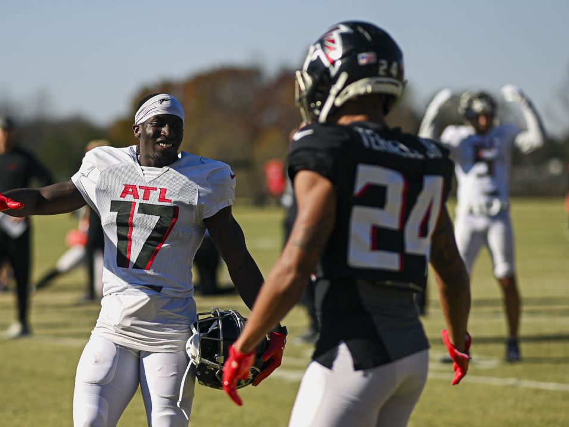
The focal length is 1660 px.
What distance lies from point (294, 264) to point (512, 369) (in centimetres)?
1060

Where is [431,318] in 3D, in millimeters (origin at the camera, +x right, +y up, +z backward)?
(1916, -1369, -21604)

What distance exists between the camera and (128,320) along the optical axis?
24.9 ft

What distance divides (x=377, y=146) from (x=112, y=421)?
8.38 ft

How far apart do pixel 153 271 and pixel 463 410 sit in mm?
5527

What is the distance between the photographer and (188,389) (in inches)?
297

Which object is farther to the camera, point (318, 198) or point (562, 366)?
point (562, 366)

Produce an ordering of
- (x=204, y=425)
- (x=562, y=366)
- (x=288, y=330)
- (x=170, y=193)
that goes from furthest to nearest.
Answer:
(x=288, y=330)
(x=562, y=366)
(x=204, y=425)
(x=170, y=193)

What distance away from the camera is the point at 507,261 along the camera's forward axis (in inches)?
641

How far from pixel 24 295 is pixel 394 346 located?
1433 centimetres

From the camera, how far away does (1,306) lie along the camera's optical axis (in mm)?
25291

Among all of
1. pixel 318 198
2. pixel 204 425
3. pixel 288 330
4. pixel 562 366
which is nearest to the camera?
pixel 318 198

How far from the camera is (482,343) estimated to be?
18183 millimetres

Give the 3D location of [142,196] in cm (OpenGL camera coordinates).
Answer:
(-67, 8, -780)

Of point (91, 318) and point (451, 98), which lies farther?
point (91, 318)

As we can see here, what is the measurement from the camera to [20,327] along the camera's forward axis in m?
19.6

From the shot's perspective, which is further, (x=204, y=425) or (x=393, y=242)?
(x=204, y=425)

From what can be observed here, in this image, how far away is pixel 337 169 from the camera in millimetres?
5286

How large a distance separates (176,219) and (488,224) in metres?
9.14

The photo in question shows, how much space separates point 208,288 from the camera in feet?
87.3

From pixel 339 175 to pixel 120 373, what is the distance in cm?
250

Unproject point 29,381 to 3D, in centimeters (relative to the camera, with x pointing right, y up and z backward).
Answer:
(-232, -153, -1509)

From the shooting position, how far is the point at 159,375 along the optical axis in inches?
294
